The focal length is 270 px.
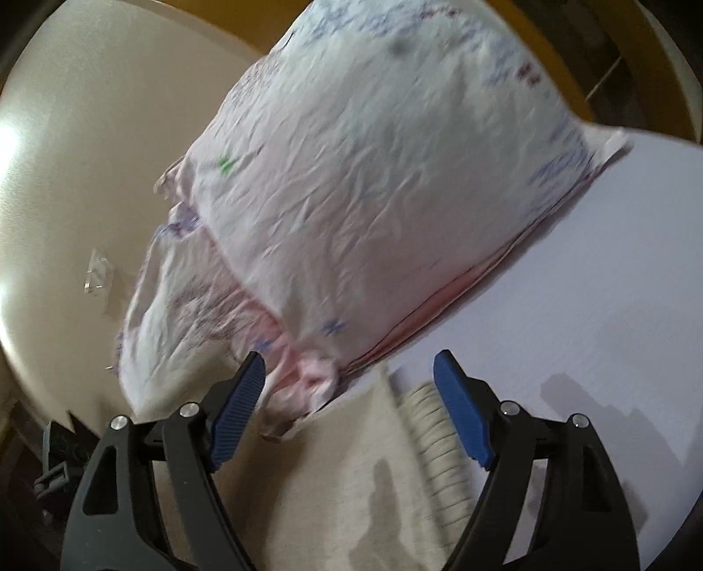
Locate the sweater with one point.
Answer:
(352, 484)

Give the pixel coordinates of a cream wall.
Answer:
(66,175)

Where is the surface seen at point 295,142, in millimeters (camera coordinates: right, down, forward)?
(-51, -127, 208)

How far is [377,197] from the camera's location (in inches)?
8.32

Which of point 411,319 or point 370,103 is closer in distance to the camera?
point 370,103

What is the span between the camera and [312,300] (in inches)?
10.37

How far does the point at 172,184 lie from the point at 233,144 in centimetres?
16.4

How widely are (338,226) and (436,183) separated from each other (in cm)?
9.1

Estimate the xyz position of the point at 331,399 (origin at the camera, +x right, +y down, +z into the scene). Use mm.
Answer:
(-26, 132, 296)

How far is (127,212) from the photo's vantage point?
38.6 cm

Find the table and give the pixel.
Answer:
(593, 308)

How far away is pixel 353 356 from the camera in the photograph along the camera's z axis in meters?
0.290

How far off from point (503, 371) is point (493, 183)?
0.143 meters

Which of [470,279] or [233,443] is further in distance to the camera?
[470,279]

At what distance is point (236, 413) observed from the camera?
3.13 inches

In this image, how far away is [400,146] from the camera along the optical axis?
18.4 cm

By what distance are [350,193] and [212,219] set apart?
0.176m

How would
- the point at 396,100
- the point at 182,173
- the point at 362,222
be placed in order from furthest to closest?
the point at 182,173 → the point at 362,222 → the point at 396,100

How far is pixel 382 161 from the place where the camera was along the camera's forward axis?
0.195 meters

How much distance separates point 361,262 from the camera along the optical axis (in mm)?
239
